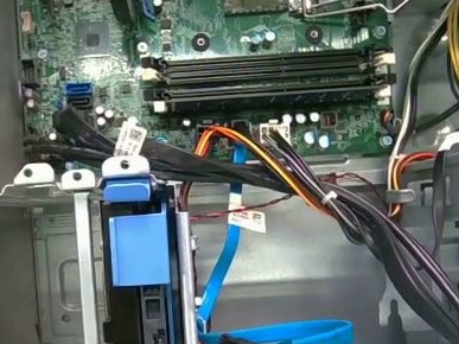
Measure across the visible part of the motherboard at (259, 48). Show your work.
True span ~ 24.2 cm
Edge pixels: (20, 48), (389, 48)
Span in the image = 389 - 20 = 369 px
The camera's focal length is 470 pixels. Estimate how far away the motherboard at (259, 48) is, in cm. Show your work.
Depth = focal length * true span / span in the image = 470 * 24.2 / 369 = 30.8 cm
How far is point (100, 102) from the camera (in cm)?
31.2
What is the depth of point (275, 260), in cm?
33.1
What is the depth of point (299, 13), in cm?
30.9
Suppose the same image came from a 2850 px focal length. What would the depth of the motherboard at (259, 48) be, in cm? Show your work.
Depth = focal length * true span / span in the image = 2850 * 24.2 / 369 = 186.9 cm
